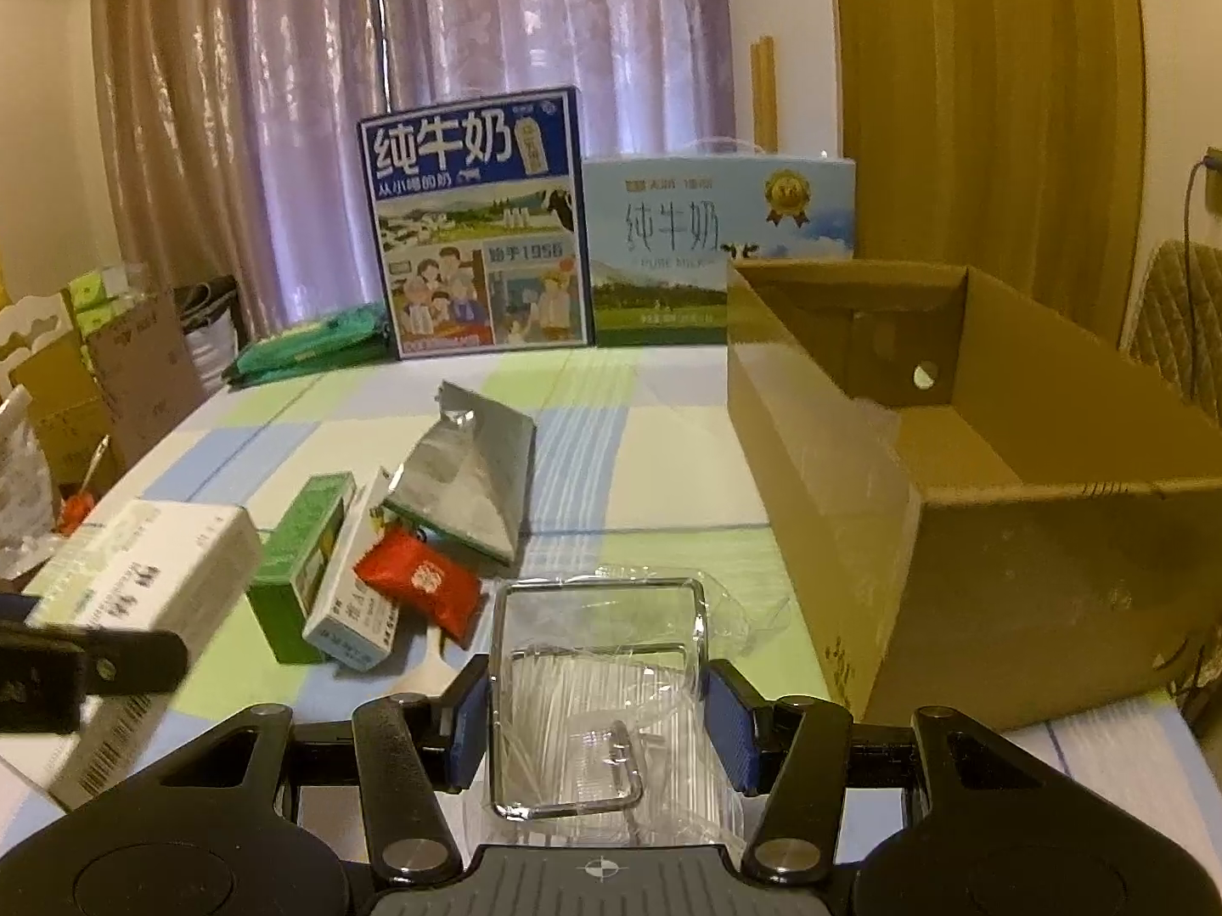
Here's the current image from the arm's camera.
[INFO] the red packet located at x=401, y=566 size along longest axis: 6.4 centimeters
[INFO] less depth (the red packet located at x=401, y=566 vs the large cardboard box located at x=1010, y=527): the large cardboard box
